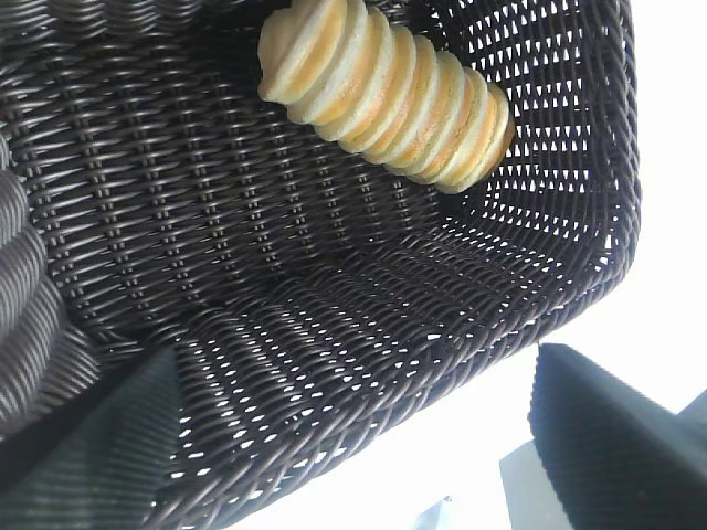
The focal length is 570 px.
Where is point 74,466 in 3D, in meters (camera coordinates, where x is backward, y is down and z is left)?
(-0.073, 0.027, 0.036)

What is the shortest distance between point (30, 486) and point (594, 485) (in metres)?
0.09

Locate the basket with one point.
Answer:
(331, 331)

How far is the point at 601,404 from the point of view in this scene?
0.10m

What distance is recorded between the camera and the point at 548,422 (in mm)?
119

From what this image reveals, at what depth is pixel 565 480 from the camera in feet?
0.37

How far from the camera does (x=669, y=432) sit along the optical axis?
3.50 inches

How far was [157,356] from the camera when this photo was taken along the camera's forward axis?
0.345 feet

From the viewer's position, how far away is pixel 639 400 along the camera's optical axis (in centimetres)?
10.0

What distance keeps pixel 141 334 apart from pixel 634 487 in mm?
238

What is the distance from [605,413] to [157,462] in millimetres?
81

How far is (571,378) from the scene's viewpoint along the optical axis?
0.360 ft

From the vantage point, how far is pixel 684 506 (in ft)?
0.26

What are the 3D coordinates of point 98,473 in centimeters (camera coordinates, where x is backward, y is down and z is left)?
(-8.1, 3.1, 3.7)
